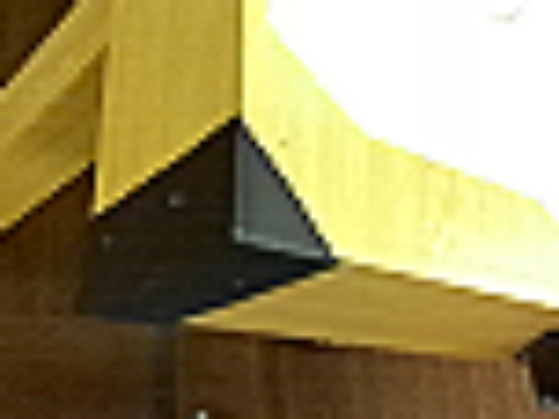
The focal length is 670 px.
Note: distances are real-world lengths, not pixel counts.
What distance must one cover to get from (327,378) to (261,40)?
3.475ft

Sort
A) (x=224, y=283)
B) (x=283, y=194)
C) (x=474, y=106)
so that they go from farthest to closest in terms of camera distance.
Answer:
(x=474, y=106)
(x=224, y=283)
(x=283, y=194)

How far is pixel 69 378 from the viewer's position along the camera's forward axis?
3.253 feet

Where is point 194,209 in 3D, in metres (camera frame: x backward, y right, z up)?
(-0.269, -0.034, 0.000)

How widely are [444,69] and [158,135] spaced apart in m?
0.185

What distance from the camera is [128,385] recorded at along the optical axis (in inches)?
41.00

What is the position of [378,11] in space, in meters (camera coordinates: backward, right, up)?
(-0.375, 0.057, 0.114)

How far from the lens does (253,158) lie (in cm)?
25.8

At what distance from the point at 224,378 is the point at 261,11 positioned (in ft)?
3.067

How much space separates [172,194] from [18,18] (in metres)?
0.966

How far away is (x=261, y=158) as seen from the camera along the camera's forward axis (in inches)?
10.22

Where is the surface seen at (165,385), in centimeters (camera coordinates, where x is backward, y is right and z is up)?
(-107.7, -17.8, -27.6)

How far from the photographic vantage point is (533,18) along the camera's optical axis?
1.660 ft

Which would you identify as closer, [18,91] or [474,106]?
[474,106]

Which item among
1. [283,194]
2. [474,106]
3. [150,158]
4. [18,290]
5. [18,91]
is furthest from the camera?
[18,290]

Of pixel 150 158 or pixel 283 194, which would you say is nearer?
pixel 283 194

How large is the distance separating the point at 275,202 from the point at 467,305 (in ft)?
0.467

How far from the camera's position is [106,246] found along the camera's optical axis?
33.4cm

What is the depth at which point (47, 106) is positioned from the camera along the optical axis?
1.718 ft

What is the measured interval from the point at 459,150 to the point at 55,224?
80.5 centimetres

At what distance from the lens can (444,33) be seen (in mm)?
414

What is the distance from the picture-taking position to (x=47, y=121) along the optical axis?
542 millimetres

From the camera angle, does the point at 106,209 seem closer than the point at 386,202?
No
